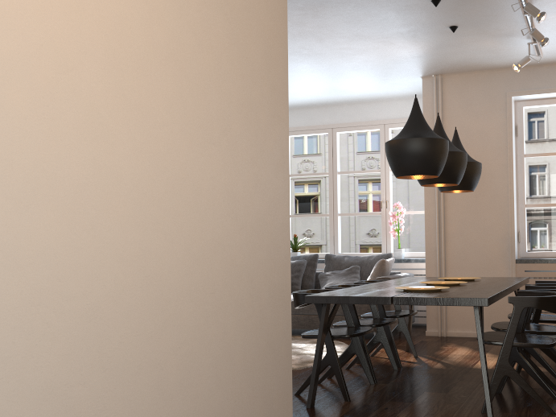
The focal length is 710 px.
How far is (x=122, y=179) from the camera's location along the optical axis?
1764mm

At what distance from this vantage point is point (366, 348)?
5.01 meters

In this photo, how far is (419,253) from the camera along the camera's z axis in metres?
8.52

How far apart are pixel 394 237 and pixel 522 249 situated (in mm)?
1642

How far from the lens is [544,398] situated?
14.2ft

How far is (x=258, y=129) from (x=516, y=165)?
5.61 metres

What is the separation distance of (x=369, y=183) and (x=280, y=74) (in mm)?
62679

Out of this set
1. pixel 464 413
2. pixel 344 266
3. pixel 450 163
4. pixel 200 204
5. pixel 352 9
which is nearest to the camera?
pixel 200 204

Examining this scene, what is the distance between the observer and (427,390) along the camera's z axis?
4664 mm

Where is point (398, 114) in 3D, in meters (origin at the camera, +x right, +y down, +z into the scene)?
(1.49, -1.15, 8.72)

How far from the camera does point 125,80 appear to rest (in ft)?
5.87

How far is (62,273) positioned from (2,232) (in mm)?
185

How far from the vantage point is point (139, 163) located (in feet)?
6.00

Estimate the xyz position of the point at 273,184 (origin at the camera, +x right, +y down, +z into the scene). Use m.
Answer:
(-0.01, -0.08, 2.56)

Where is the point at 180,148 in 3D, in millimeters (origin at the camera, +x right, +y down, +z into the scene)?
(-269, -166, 2004)

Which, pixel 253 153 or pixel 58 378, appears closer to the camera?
pixel 58 378

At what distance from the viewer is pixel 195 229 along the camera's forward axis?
2064 mm

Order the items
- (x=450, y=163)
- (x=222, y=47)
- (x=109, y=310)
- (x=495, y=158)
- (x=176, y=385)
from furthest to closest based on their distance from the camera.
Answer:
(x=495, y=158), (x=450, y=163), (x=222, y=47), (x=176, y=385), (x=109, y=310)

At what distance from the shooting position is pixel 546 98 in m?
7.33

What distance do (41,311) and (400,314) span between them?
4.55 m

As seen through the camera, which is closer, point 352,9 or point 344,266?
point 352,9

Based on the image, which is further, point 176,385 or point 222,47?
point 222,47

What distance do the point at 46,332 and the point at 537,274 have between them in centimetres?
636
